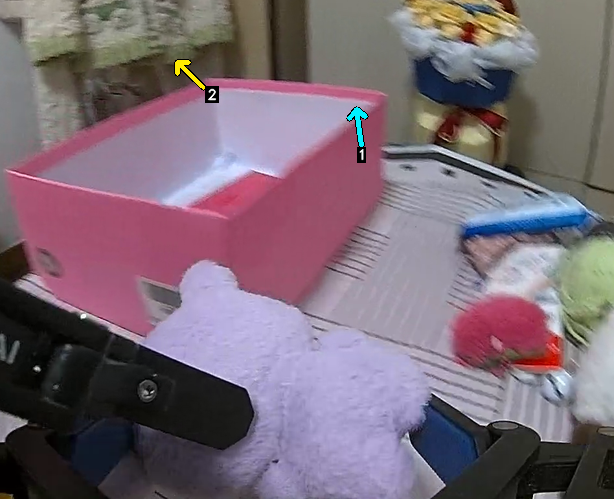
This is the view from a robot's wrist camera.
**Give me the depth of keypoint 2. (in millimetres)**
1191 millimeters

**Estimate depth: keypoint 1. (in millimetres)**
468 millimeters

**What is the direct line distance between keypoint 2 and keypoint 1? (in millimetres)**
898 millimeters

